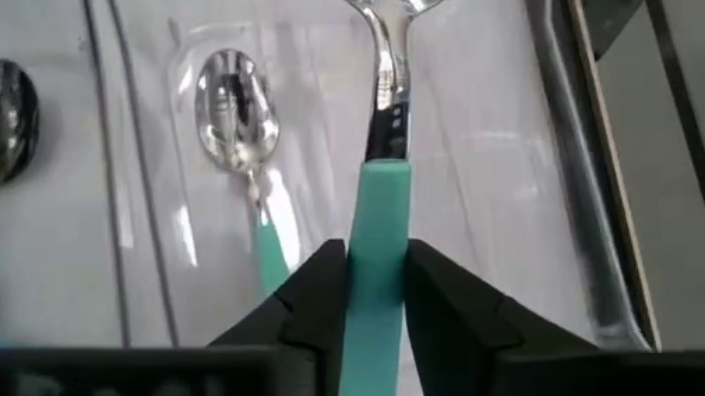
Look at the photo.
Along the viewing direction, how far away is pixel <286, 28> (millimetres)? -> 256 mm.
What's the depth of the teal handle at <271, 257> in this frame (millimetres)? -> 229 mm.
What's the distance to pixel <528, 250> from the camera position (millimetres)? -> 287 mm.
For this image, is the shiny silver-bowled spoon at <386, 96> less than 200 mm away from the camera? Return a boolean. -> True
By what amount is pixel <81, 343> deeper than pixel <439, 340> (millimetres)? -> 114 mm.
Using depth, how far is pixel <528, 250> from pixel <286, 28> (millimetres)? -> 199 mm.
